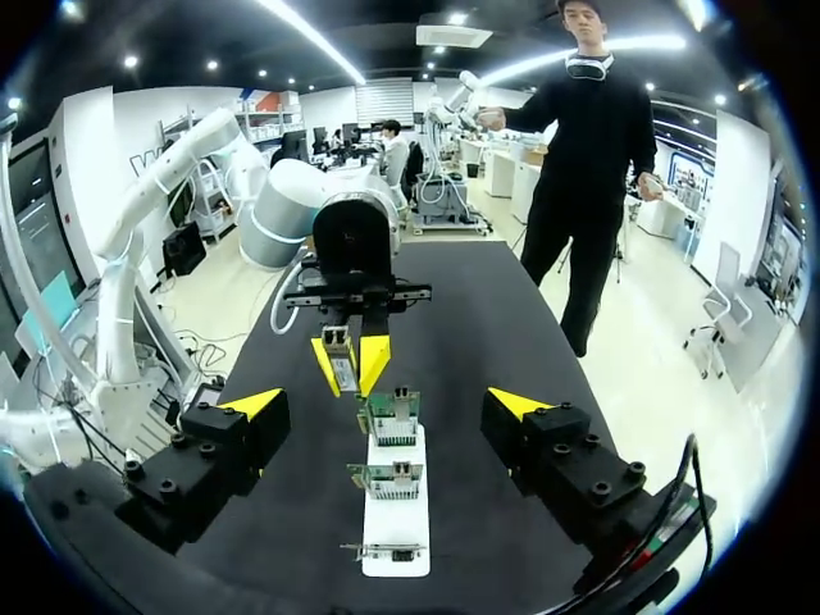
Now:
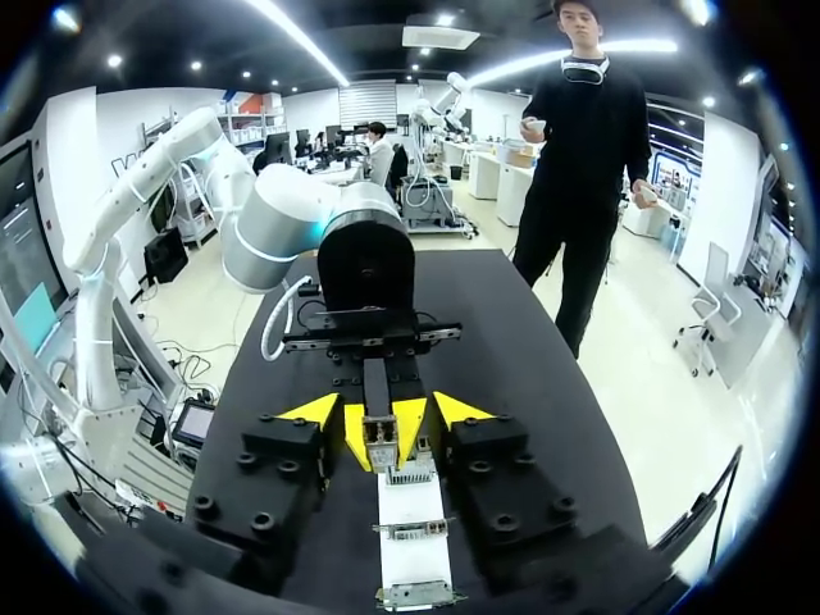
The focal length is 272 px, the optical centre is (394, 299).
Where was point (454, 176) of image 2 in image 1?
[470, 174]
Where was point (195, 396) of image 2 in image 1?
[209, 382]
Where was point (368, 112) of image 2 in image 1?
[385, 110]
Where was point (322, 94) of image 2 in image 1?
[338, 92]
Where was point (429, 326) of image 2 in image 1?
[403, 286]
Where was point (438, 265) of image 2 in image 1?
[440, 255]
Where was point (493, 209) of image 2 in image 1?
[508, 207]
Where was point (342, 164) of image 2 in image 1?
[358, 161]
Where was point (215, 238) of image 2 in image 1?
[233, 232]
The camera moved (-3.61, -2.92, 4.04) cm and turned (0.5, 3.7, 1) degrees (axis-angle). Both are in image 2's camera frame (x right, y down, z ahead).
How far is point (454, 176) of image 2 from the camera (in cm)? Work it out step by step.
Same point in image 1: (470, 174)
Lens distortion: too large to triangulate
Estimated depth ≈ 470.6 cm
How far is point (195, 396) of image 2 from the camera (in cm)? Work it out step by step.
Same point in image 1: (209, 382)
Lens distortion: too large to triangulate
Estimated depth ≈ 121.0 cm
